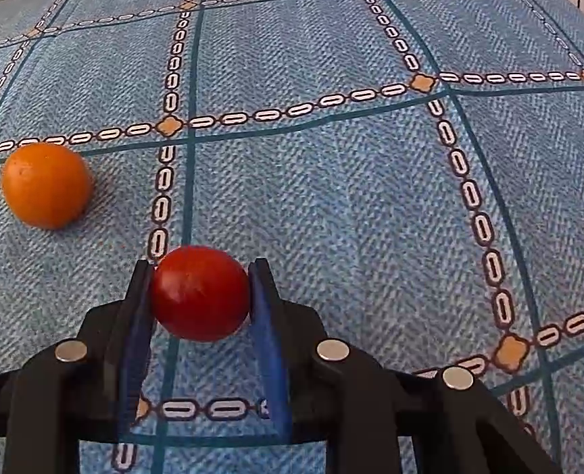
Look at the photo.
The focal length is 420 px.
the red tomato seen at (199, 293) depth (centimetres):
11
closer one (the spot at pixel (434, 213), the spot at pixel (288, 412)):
spot at pixel (288, 412)
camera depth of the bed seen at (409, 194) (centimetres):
16
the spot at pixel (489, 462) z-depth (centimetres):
6
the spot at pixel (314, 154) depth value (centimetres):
18
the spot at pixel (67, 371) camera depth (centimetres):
7
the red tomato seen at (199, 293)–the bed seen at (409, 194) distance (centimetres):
10
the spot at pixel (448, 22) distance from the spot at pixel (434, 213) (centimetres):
14
